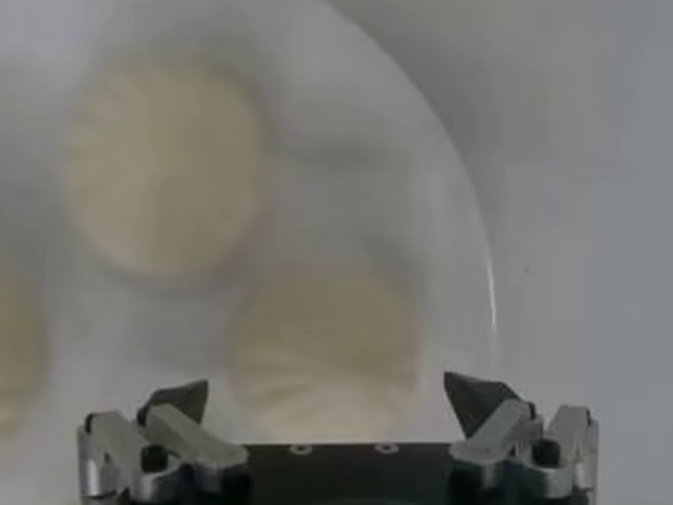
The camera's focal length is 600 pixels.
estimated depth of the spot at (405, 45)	27.5 cm
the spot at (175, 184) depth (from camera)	22.9 cm
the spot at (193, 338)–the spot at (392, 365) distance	8.9 cm
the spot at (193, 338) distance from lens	23.6 cm
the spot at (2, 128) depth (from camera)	20.2 cm
